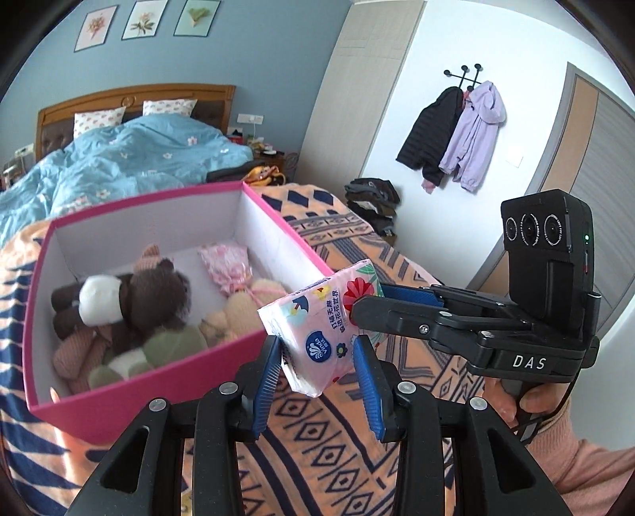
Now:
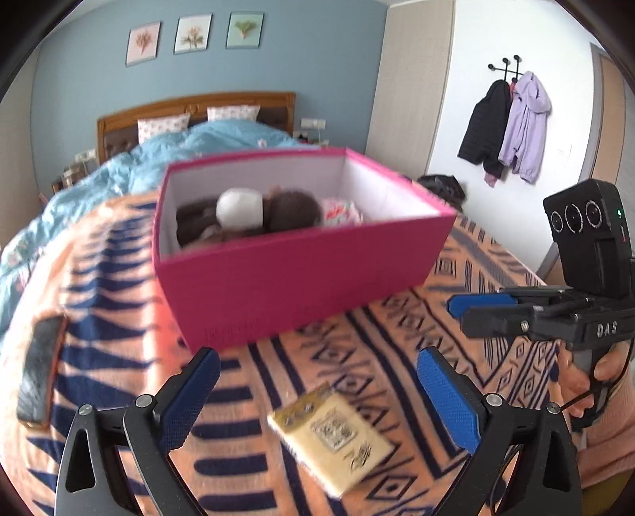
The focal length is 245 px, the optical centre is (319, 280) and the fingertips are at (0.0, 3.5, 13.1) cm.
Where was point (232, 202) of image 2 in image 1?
[89, 298]
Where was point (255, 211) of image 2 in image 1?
[111, 308]
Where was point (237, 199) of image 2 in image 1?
[93, 295]
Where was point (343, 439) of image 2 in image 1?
out of view
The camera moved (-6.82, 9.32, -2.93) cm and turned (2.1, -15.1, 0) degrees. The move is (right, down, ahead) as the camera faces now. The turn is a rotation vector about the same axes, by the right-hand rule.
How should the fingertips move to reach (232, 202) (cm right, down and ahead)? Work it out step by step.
Match in image 1: (89, 298)
Lens distortion: too large to triangulate
Depth by eye: about 20.8 cm
Right of the camera: about -8.0 cm
Down from the camera: about -7.2 cm
Offset = (right, down, depth) - fingertips = (-8.0, -7.2, 20.8) - (0.0, 3.5, 13.1) = (-8.0, -10.7, 7.7) cm
Between the fingers? no
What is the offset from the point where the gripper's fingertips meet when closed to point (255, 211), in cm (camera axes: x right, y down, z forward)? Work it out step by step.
Match in image 1: (111, 308)
Lens distortion: too large to triangulate
Depth by eye: about 21.8 cm
Right of the camera: about -6.0 cm
Down from the camera: about -6.4 cm
Offset = (right, down, depth) - fingertips = (-6.0, -6.4, 21.8) - (0.0, 3.5, 13.1) = (-6.0, -9.9, 8.7) cm
Between the fingers? no
